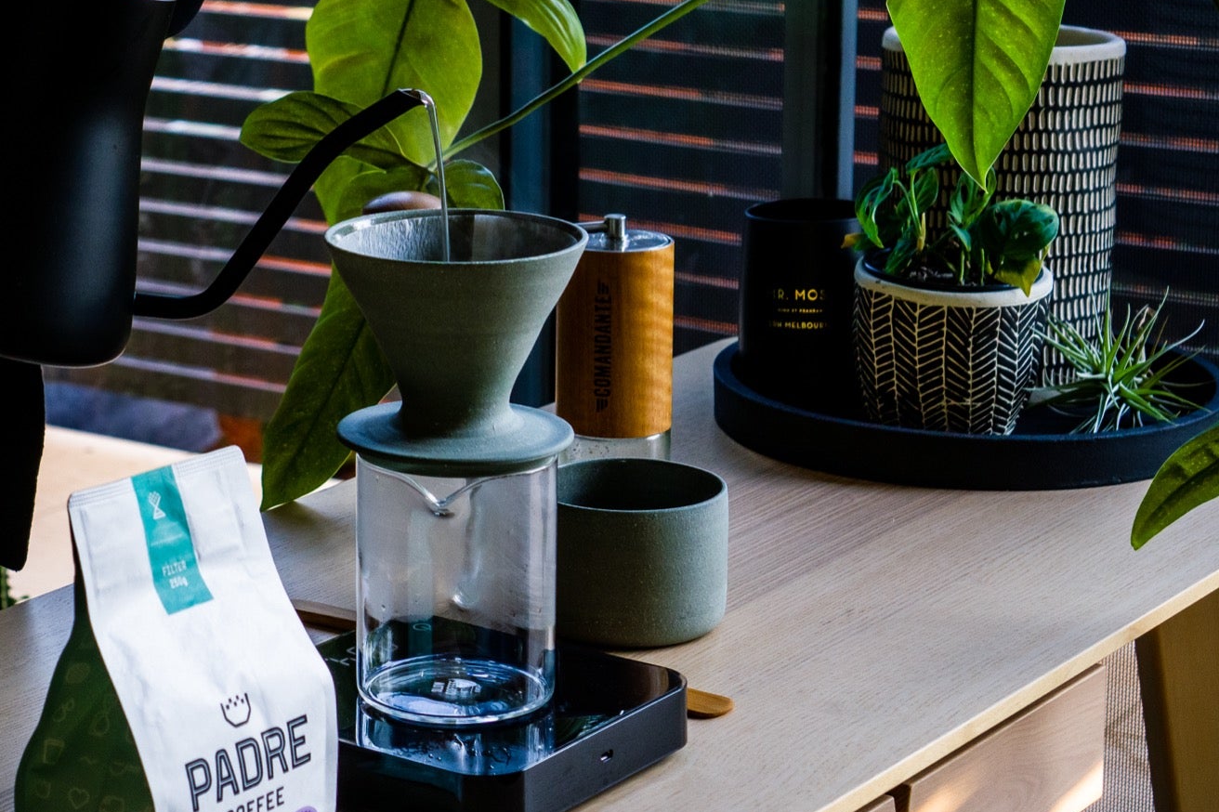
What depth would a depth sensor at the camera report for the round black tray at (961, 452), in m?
1.67 metres.
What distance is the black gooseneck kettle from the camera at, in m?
Maybe 1.16 metres.
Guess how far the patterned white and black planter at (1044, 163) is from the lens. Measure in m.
Estimated at 1.79 metres.
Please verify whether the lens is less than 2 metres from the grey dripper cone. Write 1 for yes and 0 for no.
1
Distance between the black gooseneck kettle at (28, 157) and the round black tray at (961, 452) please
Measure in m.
The distance is about 0.73 metres.
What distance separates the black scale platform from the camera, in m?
Depth: 1.25 metres.
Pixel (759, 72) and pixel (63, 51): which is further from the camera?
pixel (759, 72)
